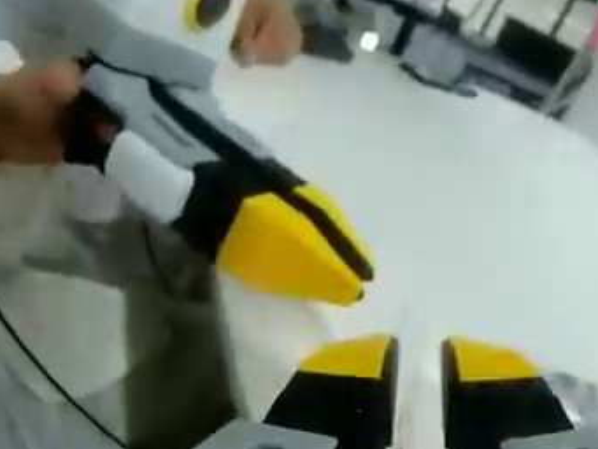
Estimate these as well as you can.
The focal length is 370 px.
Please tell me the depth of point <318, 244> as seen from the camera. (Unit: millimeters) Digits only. 126
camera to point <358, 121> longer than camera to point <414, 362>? Yep
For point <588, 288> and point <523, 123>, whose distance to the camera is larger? point <523, 123>
